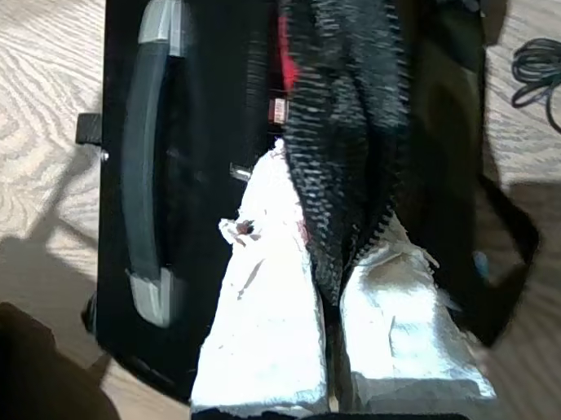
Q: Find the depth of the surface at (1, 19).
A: 52.8 cm
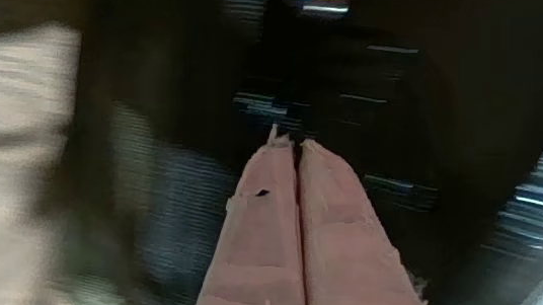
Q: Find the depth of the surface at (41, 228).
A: 26.9 cm
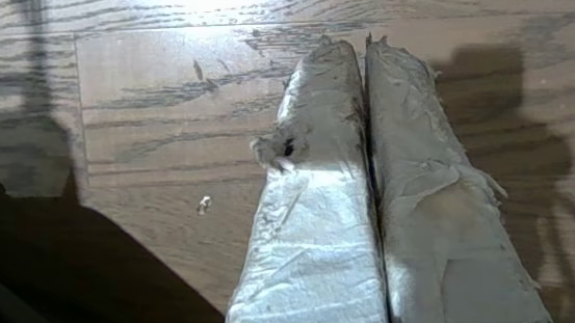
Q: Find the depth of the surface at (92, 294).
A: 58.7 cm
